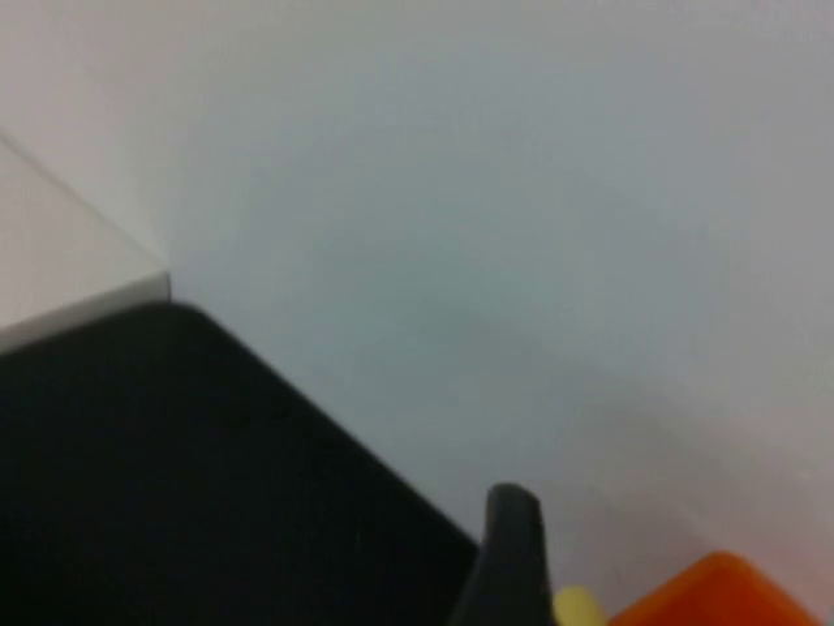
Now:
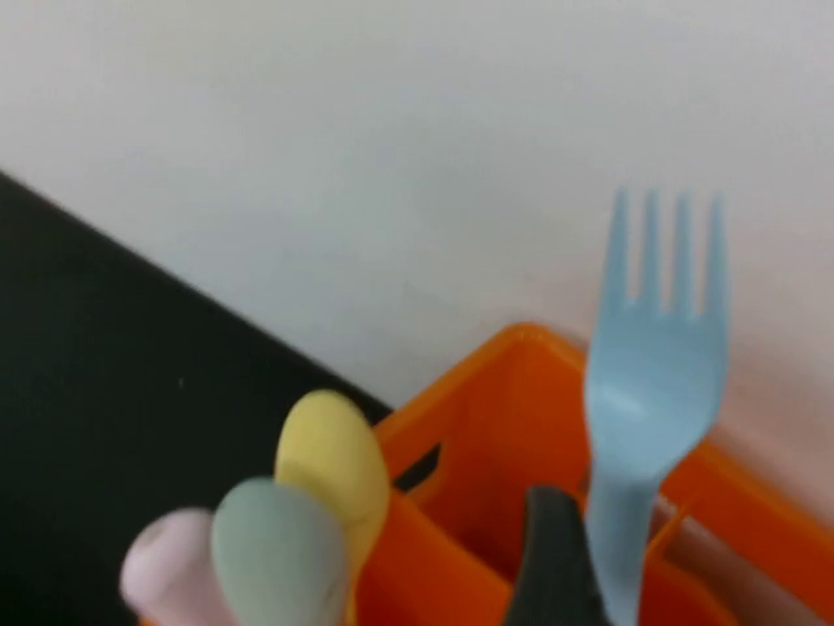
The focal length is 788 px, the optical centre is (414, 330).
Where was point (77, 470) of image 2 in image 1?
[268, 582]
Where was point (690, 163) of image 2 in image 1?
out of view
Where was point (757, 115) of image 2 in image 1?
out of view
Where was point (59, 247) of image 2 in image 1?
[268, 377]
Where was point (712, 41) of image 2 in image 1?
out of view
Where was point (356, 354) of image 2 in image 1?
hidden
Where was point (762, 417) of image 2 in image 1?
out of view
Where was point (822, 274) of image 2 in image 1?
out of view
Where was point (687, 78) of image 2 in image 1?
out of view
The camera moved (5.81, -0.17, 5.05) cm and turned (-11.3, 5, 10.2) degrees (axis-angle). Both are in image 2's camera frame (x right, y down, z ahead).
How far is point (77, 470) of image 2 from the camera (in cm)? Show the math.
Same point in image 1: (268, 582)
Lens distortion: small
With the camera's turn undone = (268, 582) rotated by (11.3, -5, -10.2) degrees = (236, 449)
Shift in x = 236 - 77 = 159 px
Pixels from centre = 236 - 414 = -178 px
Depth = (focal length * move right - pixels from centre * move ahead) / shift = (788 * 5.81 - (-178) * 5.05) / 159 = (4578.28 - (-898.9)) / 159 = 5477.18 / 159 = 34.4 cm
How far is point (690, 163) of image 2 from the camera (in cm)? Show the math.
Same point in image 1: out of view, so can't triangulate
Depth ≈ 21.6 cm
